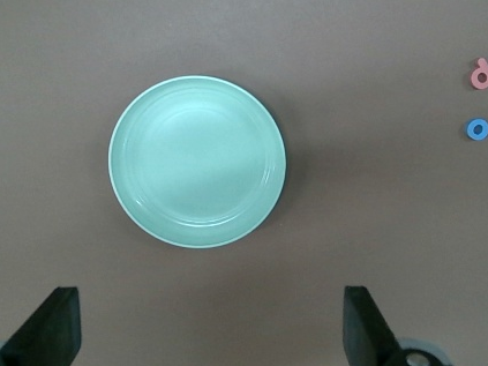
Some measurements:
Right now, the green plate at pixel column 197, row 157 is 35.8cm from the gripper tips.
